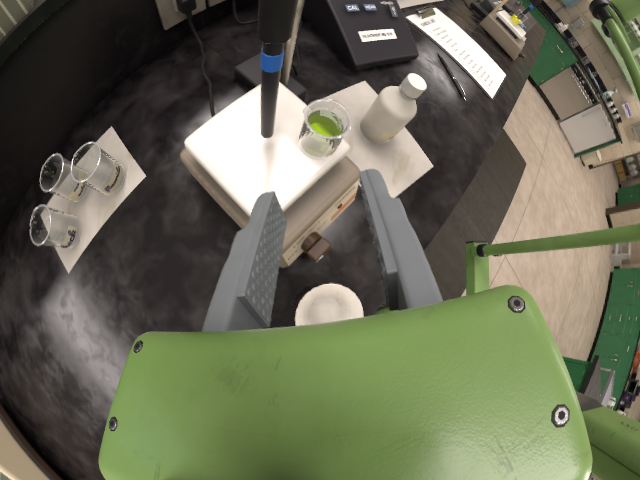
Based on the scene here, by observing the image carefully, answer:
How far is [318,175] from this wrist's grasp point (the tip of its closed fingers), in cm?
8.7

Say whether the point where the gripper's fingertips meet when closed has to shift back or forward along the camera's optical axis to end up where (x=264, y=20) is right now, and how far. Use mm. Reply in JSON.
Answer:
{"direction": "back", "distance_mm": 62}

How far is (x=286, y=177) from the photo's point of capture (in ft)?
0.711

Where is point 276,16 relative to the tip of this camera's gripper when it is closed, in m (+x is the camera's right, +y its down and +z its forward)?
(-0.020, -0.068, -0.065)

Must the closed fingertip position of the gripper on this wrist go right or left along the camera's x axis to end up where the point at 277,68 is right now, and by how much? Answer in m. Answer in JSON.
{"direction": "left", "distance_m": 0.025}

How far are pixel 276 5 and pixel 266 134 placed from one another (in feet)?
0.420

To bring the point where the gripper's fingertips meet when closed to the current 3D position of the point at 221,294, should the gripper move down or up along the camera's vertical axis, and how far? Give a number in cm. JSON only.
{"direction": "down", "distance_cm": 4.8}

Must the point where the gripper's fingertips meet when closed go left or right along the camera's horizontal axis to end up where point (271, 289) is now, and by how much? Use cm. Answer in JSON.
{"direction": "left", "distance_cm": 2.0}

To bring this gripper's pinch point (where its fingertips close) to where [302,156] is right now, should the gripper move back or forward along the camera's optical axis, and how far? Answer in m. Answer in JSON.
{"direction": "forward", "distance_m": 0.079}

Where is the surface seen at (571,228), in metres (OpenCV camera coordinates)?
(3.079, -0.141, 1.961)

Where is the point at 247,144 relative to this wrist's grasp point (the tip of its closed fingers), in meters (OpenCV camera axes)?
(-0.067, -0.058, 0.069)

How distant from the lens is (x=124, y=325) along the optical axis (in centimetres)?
25.6

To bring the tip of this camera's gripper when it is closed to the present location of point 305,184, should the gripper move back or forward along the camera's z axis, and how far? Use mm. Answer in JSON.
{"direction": "forward", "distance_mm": 78}

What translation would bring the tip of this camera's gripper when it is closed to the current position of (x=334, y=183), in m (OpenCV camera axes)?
(0.015, -0.031, 0.120)

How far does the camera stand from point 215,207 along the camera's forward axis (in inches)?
11.84

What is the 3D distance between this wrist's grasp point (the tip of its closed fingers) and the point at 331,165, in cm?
9.8

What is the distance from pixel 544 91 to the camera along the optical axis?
2026 mm

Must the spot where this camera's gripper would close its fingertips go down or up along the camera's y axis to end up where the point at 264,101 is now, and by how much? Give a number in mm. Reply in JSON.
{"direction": "up", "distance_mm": 65}
